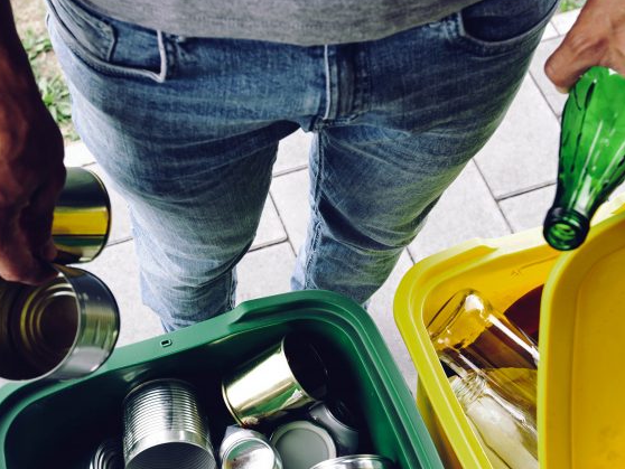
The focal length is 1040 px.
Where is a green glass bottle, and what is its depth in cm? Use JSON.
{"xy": [594, 150], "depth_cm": 80.9}
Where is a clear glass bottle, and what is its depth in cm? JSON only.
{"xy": [488, 353], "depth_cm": 99.7}
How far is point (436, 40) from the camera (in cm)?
71.4
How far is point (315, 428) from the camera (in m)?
0.900
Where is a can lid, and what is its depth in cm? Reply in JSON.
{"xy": [301, 450], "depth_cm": 90.4}
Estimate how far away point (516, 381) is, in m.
0.975
